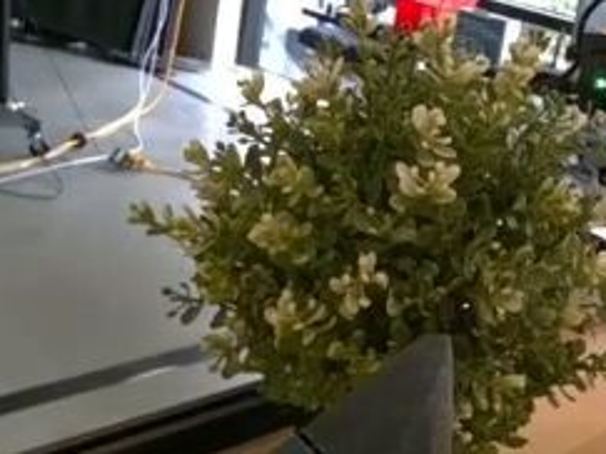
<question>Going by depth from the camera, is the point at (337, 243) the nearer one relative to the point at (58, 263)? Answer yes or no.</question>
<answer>yes</answer>
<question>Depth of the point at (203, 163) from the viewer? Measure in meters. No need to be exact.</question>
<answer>about 0.31 meters</answer>
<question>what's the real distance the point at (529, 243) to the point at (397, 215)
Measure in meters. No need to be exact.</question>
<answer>about 0.05 meters</answer>
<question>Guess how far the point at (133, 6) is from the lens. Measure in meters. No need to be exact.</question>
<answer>about 3.34 meters</answer>
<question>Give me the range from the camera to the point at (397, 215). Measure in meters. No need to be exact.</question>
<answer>about 0.27 meters</answer>
